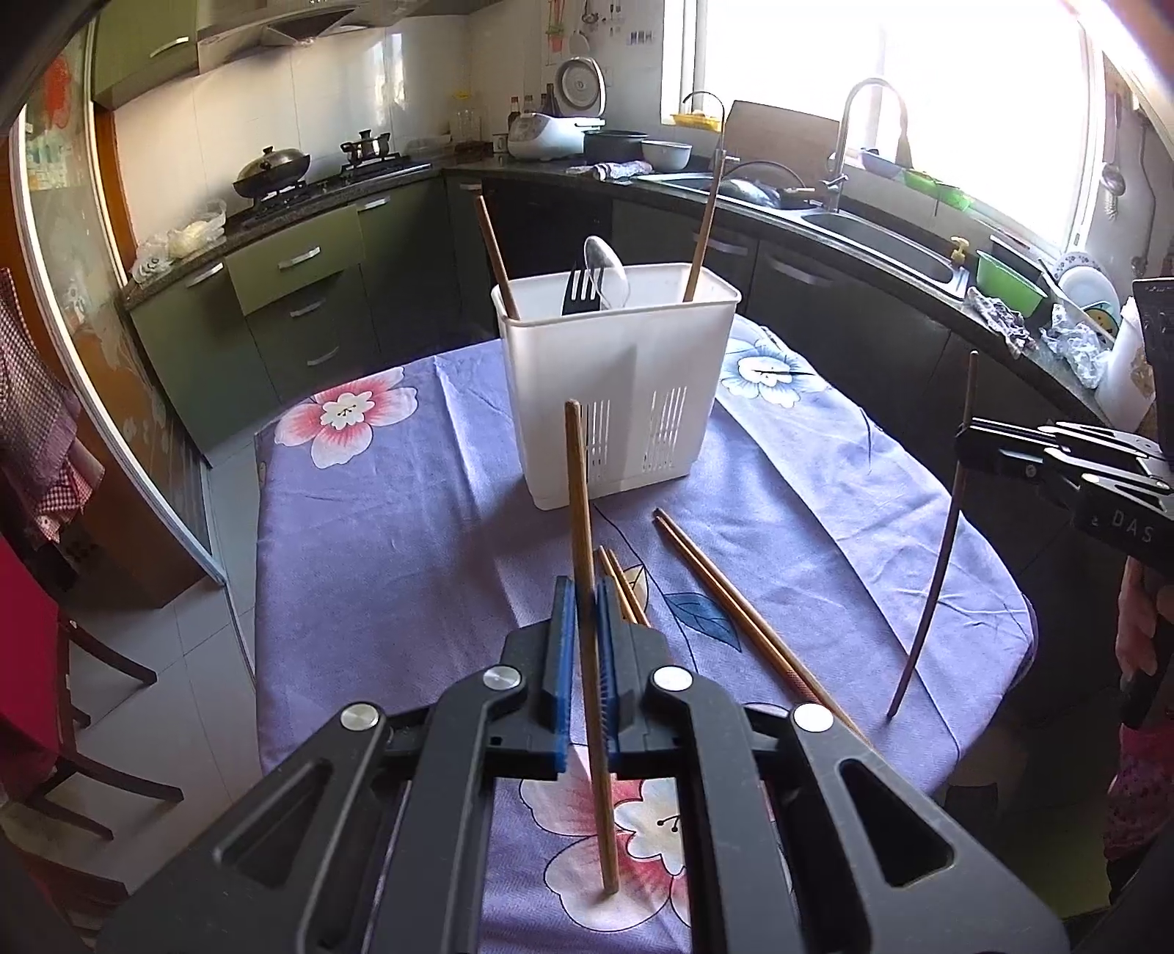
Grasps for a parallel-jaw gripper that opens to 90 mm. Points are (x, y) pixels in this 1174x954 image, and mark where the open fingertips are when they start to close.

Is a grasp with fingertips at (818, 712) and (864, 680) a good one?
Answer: No

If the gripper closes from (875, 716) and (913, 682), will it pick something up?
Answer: Yes

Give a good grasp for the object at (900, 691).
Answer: [[867, 697], [914, 694]]

